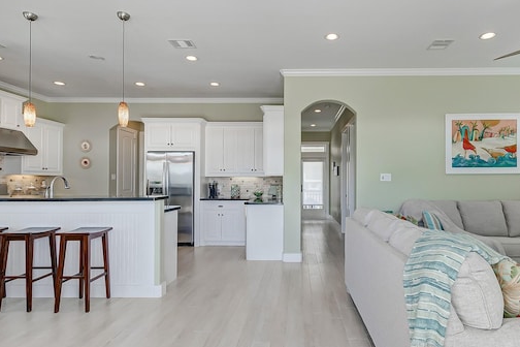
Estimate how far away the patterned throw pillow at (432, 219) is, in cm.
392.1
